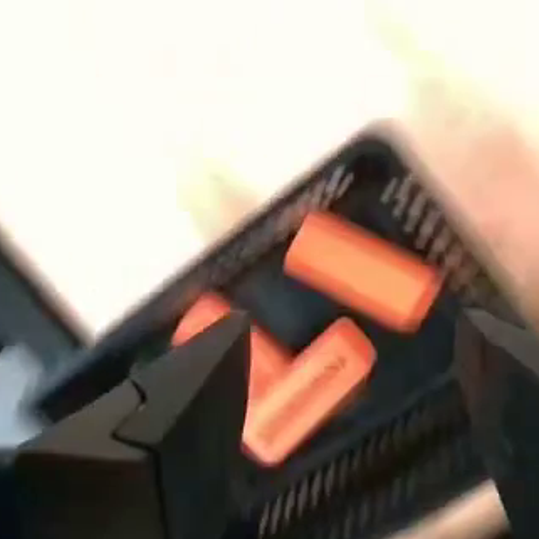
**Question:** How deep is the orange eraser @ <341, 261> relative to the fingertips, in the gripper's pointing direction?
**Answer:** Around 7.5 cm.

